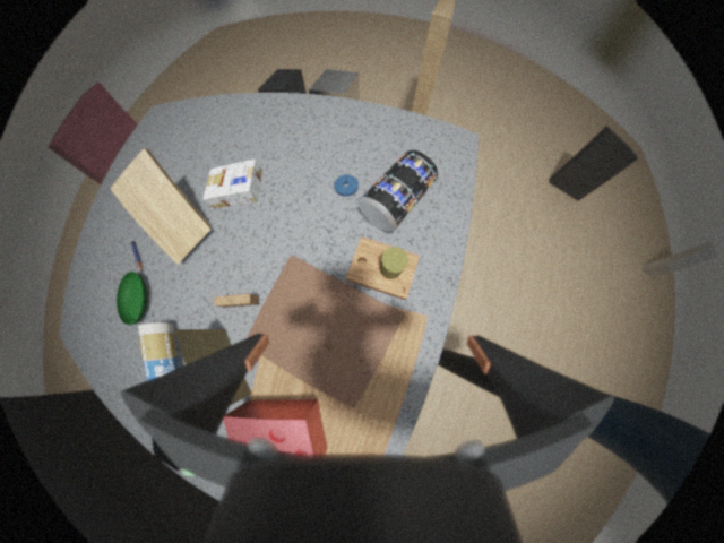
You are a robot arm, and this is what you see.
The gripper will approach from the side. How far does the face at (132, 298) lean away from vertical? ~88°
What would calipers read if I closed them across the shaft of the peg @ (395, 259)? ~3.1 cm
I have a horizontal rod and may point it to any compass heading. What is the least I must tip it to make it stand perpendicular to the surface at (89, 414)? ~0°
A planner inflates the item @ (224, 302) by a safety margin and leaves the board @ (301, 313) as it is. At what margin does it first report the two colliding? ~0.8 cm
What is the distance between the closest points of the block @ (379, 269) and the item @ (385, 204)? ~2.1 cm
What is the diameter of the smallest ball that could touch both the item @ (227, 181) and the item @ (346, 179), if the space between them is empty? ~13.2 cm
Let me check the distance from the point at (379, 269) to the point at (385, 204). ~8.6 cm
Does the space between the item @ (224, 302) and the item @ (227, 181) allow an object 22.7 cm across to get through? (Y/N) N
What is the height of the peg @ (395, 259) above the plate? ~4.7 cm
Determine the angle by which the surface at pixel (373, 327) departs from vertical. ~90°
